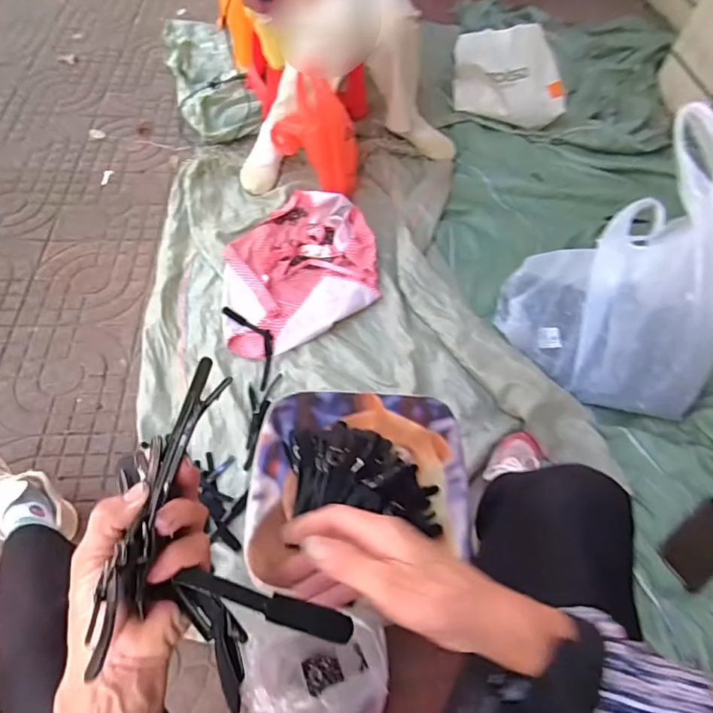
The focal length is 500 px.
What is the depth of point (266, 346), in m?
1.018
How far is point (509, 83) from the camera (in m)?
1.358
